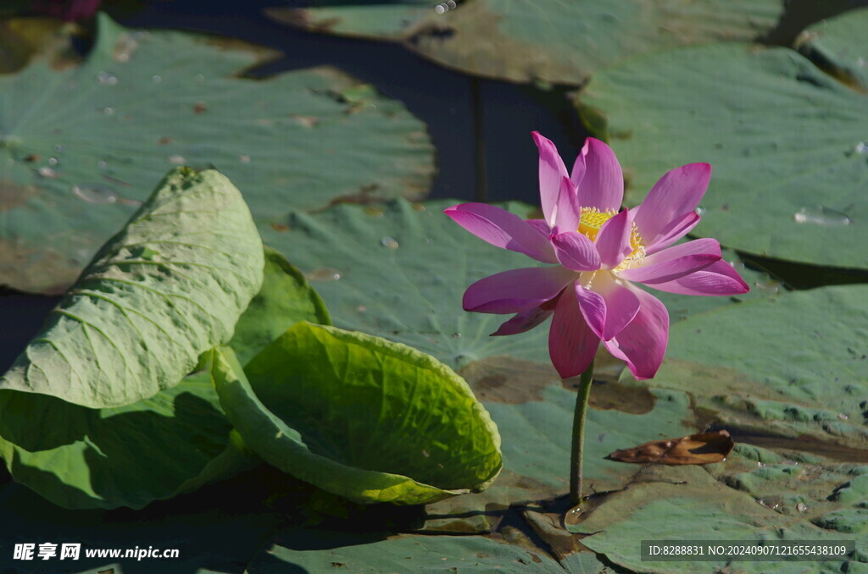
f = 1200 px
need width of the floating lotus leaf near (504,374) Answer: ~34.2 centimetres
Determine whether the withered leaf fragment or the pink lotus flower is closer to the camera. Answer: The pink lotus flower
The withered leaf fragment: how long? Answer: ~9.1 centimetres
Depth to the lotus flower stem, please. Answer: ~77.7 centimetres
